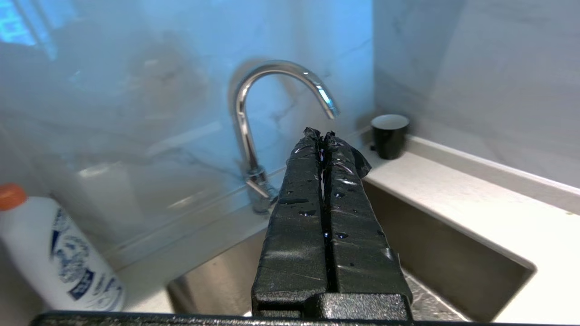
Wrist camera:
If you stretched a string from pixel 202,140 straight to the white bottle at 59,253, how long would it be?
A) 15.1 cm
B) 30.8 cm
B
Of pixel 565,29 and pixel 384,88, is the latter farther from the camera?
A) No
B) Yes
B
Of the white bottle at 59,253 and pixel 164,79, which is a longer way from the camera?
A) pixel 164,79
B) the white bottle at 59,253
A
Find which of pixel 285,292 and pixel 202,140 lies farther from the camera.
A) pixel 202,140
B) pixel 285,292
A
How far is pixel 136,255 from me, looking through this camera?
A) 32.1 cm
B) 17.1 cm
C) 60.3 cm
C
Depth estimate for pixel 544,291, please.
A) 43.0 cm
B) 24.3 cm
A
